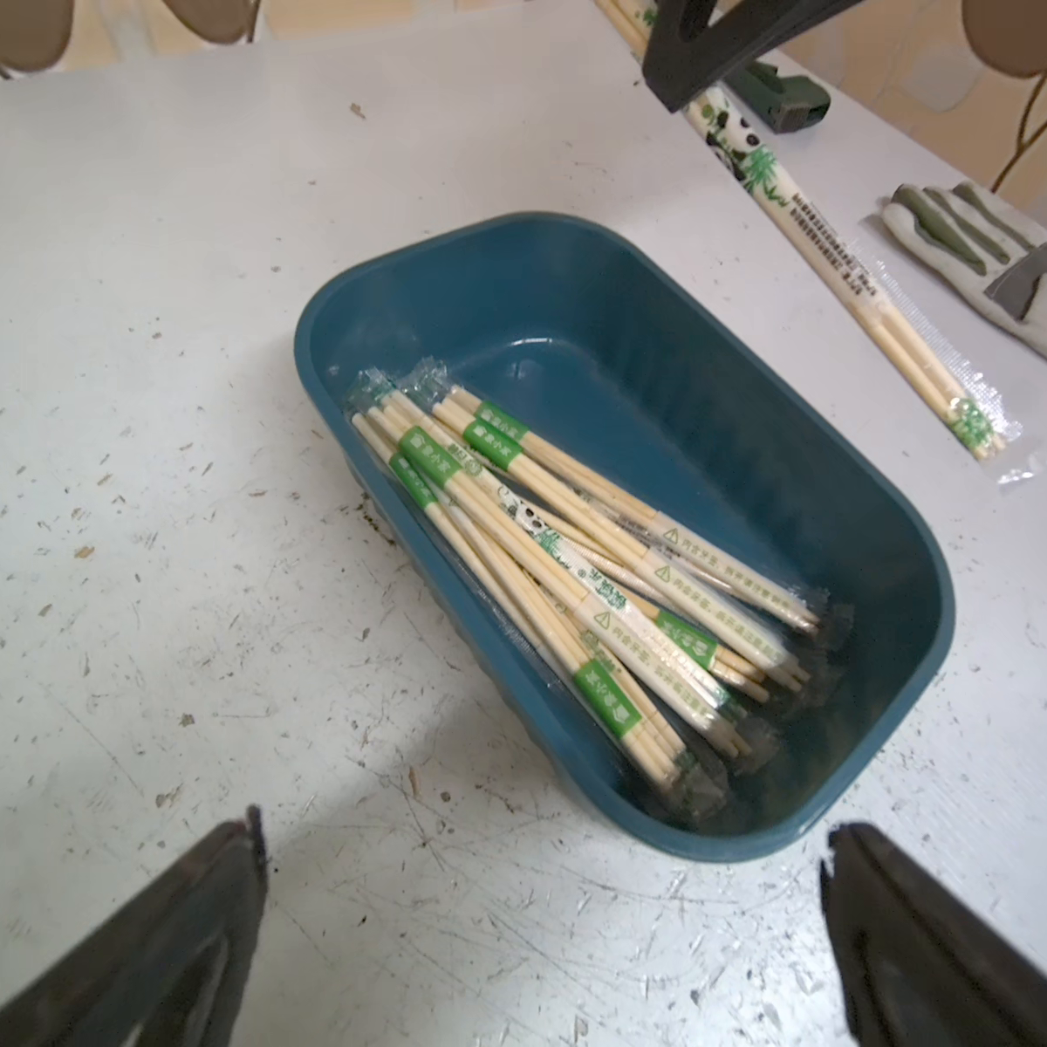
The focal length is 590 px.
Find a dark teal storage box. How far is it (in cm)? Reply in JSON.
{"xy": [564, 329], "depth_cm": 33.4}
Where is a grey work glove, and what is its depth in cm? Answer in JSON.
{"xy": [1035, 289], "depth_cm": 42.8}
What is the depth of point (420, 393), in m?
0.292
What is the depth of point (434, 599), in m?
0.243
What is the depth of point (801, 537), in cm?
26.8
